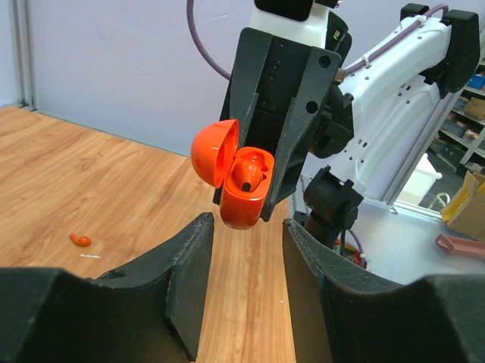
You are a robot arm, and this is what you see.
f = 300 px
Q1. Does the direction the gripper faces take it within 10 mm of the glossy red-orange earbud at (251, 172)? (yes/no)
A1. No

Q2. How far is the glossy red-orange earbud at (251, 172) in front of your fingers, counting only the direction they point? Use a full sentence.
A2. Depth-wise, along the approach, the glossy red-orange earbud at (251, 172) lies in front of the fingers by 0.006 m.

